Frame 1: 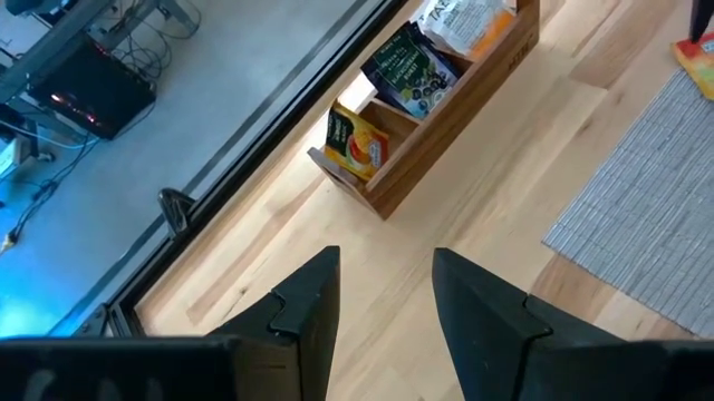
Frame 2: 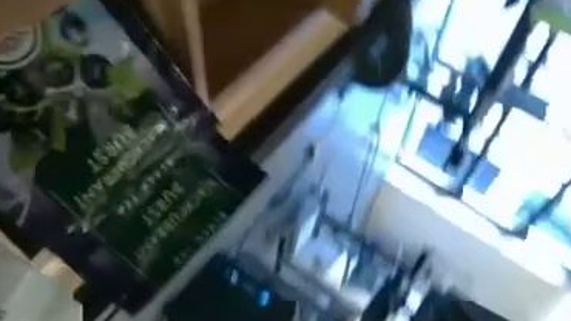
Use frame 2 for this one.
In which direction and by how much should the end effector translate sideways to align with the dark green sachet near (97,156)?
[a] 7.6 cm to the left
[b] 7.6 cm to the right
[a]
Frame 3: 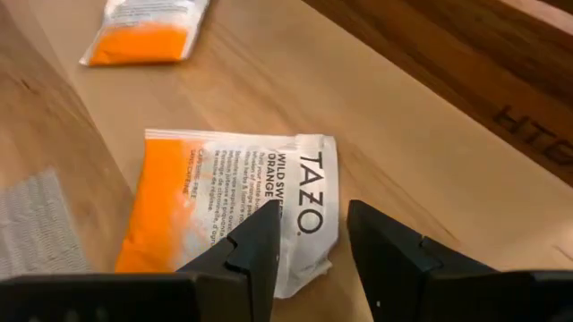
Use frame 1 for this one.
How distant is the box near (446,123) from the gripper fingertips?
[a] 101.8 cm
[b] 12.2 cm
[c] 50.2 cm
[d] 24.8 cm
[d]
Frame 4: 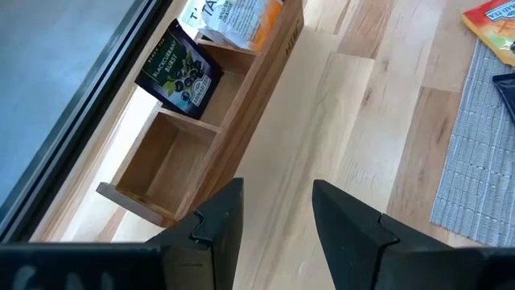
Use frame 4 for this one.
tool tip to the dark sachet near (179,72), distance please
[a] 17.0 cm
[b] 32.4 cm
[a]
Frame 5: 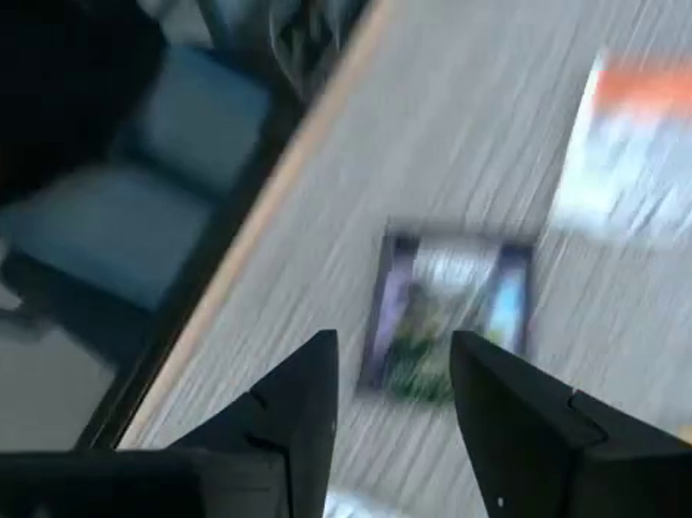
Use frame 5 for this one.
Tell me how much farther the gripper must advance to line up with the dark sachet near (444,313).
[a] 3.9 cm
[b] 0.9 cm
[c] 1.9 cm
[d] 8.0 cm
[d]
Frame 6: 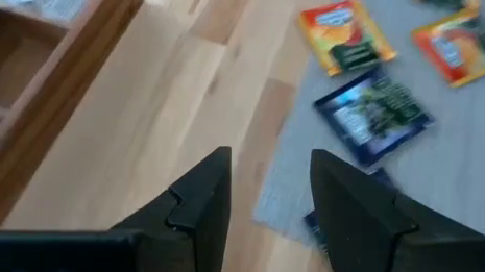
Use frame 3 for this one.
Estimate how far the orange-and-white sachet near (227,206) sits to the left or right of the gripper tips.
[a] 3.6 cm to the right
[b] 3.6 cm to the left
[b]
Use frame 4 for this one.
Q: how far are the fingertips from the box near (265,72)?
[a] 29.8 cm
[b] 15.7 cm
[b]
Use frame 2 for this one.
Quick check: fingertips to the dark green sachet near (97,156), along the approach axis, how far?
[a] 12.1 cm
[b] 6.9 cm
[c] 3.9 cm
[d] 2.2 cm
[c]
